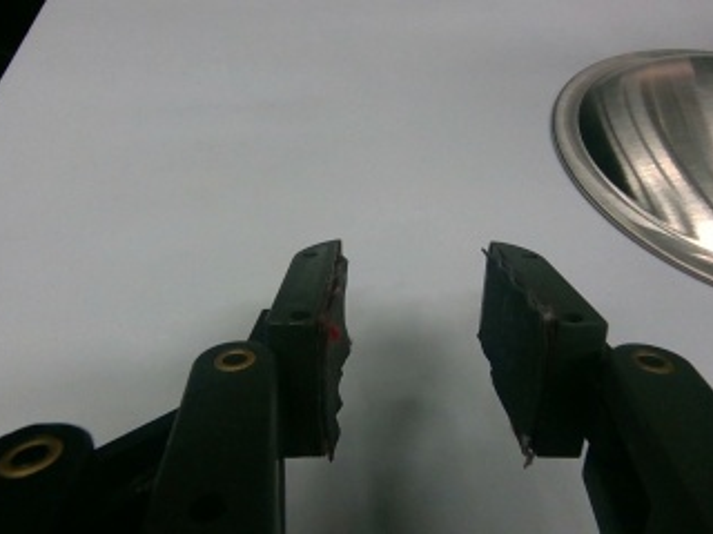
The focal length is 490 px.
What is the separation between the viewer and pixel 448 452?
0.11m

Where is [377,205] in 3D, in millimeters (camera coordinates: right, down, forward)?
(7, -21, 163)

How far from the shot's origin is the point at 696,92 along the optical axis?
193 mm

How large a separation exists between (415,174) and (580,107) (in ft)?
0.25

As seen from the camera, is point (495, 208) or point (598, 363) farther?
point (495, 208)

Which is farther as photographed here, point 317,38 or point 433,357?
point 317,38

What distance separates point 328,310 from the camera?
0.08 meters

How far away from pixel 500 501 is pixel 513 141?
0.430ft

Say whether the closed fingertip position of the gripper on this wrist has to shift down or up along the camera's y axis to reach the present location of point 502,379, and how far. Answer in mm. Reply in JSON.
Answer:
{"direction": "down", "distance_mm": 17}

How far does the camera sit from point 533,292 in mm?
73

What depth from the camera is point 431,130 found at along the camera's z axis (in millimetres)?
189

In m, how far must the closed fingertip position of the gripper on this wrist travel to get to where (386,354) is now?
0.03

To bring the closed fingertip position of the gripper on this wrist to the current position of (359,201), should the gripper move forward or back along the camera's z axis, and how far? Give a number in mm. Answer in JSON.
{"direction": "forward", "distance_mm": 53}

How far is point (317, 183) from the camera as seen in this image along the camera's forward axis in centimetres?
17.0

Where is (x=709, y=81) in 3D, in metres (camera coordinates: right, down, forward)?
(0.149, -0.079, 0.198)

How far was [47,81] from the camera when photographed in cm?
21.2

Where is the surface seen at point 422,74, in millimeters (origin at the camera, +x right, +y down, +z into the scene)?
(30, -86, 214)

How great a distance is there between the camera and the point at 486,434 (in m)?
0.12

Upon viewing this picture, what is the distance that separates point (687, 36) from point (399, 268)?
21.2 cm

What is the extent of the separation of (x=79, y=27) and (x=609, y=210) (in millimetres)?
256

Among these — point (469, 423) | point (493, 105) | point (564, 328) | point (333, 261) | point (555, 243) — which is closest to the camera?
point (564, 328)

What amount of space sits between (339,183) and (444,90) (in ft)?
0.24

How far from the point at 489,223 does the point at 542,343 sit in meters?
0.10

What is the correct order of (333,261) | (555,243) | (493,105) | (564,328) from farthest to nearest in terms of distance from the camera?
(493,105), (555,243), (333,261), (564,328)

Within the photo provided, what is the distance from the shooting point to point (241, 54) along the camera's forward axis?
0.23 metres

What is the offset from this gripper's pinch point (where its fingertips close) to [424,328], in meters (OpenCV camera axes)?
(0.006, 0.015, 0.022)

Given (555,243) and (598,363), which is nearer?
(598,363)
